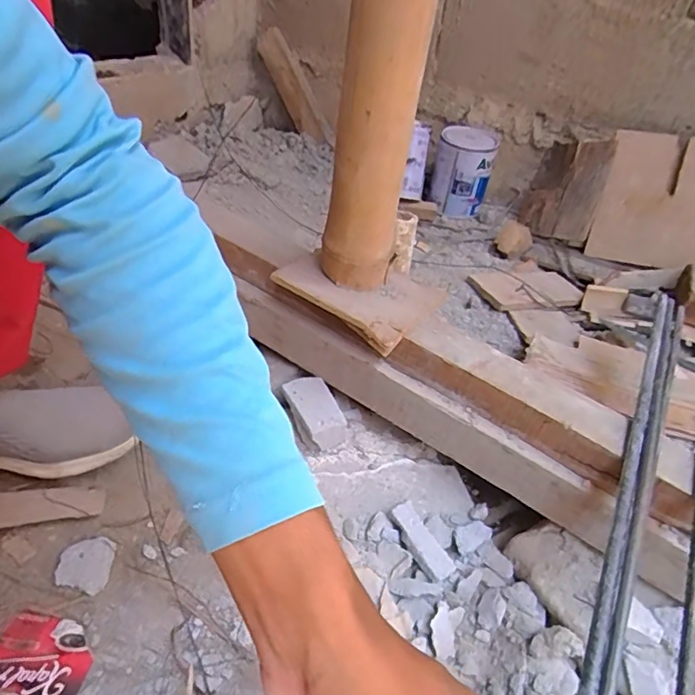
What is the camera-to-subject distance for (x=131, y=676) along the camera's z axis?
40.7 centimetres

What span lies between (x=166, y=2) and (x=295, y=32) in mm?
253

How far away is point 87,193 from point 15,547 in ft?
1.30

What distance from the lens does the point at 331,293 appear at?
555 millimetres

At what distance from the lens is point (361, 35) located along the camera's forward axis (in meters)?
0.42

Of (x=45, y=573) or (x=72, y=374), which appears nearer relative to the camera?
(x=45, y=573)

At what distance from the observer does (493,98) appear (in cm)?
101.5

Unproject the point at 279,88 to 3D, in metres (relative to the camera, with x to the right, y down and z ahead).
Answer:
(-0.148, -0.555, 1.194)

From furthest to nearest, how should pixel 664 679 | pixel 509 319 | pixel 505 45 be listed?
pixel 505 45 > pixel 509 319 > pixel 664 679

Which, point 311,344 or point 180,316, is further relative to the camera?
point 311,344

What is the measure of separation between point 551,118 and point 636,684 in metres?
0.89

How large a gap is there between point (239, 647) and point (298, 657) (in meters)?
0.25

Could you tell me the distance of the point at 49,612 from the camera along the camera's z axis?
0.44 meters

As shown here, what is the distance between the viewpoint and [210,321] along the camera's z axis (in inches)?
10.07

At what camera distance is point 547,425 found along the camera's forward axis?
18.50 inches

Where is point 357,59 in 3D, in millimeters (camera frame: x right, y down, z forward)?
(7, -226, 438)

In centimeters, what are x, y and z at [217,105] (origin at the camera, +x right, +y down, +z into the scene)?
(-27.7, -51.1, 117.0)

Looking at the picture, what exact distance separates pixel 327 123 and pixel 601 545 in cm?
99.0

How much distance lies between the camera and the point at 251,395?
0.828ft

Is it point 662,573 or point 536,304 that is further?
point 536,304

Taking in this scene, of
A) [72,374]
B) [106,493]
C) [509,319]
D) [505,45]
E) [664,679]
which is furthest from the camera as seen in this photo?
[505,45]

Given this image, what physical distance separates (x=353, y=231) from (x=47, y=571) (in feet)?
1.37

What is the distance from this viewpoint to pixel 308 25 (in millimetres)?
1128
